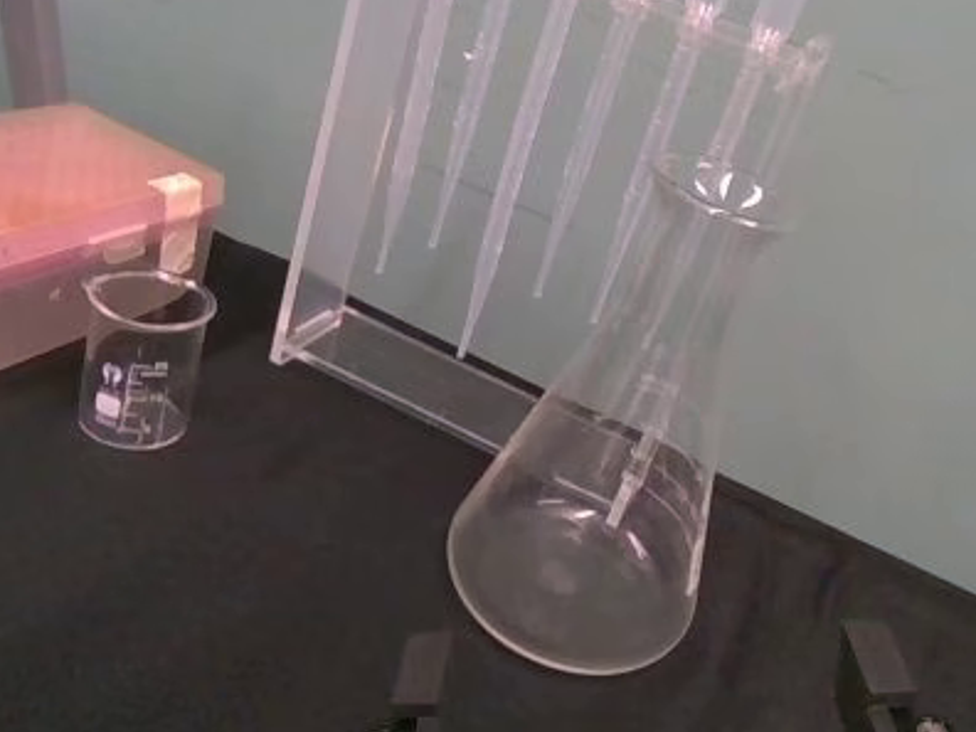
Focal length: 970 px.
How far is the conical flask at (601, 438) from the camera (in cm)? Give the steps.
Real size ≈ 15.8 cm
Opposite edges: (551, 667), (663, 157)
Size in pixels = √((663 - 551)² + (667 - 157)²) = 522 px
Distance from the camera = focal length × real size / size in pixels = 970 × 15.8 / 522 = 29.4 cm
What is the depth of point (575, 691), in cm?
29.4
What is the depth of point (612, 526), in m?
0.30
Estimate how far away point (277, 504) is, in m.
0.32
